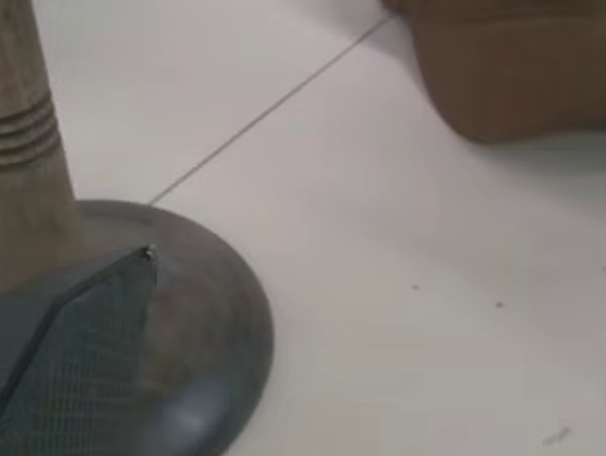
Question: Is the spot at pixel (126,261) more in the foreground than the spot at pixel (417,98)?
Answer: Yes

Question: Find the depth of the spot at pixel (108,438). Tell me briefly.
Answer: About 88 millimetres from the camera.

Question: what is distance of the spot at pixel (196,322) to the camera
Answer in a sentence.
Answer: I'd estimate 312 millimetres.

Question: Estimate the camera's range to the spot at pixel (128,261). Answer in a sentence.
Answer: The camera is 98 millimetres from the spot at pixel (128,261).

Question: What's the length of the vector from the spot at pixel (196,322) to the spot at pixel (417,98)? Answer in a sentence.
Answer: I'd say 203 millimetres.

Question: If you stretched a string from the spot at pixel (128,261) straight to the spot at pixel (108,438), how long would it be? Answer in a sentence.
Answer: I'd say 21 millimetres.

